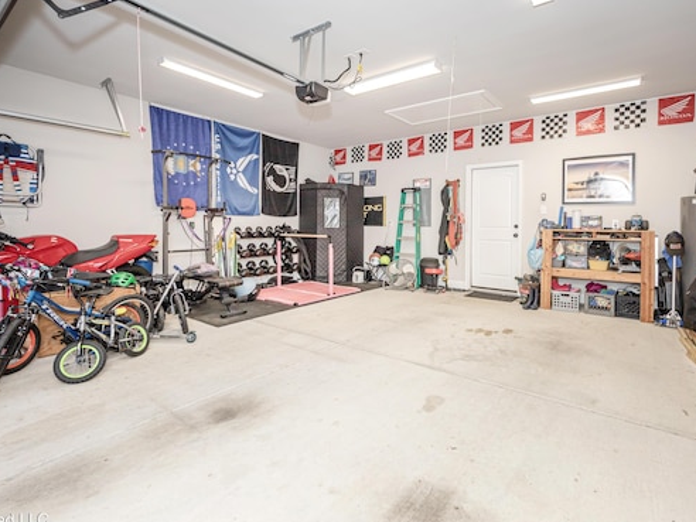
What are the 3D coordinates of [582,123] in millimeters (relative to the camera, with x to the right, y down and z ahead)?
(3649, -2137, 5165)

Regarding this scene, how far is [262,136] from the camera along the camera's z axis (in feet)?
22.6

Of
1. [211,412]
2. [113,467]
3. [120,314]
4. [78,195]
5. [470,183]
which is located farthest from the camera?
[470,183]

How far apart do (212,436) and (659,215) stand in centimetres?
591

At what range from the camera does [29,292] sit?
304 cm

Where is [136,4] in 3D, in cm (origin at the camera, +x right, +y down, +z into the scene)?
(-154, -190, 270)

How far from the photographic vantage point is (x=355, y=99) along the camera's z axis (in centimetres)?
497

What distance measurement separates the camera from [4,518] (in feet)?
5.41

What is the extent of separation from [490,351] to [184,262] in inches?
191

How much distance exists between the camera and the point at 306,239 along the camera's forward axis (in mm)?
7526

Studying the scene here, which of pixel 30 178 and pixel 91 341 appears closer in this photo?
pixel 91 341

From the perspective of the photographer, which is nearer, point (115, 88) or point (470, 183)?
point (115, 88)

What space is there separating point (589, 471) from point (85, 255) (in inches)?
200

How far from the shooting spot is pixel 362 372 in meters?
2.95

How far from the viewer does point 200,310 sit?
5.21 meters

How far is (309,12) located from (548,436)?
139 inches

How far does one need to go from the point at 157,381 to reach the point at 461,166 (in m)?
5.74

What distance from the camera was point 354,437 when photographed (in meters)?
2.09

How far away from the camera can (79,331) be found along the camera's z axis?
3.14m

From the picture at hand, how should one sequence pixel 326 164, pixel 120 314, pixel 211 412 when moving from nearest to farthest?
1. pixel 211 412
2. pixel 120 314
3. pixel 326 164

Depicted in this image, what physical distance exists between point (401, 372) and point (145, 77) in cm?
453

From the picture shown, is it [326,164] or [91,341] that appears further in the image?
[326,164]

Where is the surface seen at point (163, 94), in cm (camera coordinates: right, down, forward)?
(-249, -230, 505)
